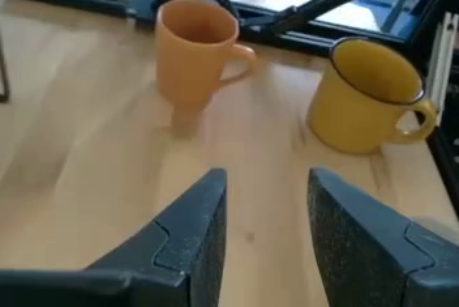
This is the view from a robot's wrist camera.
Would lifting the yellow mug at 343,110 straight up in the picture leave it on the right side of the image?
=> yes
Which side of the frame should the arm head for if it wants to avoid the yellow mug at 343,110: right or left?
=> left
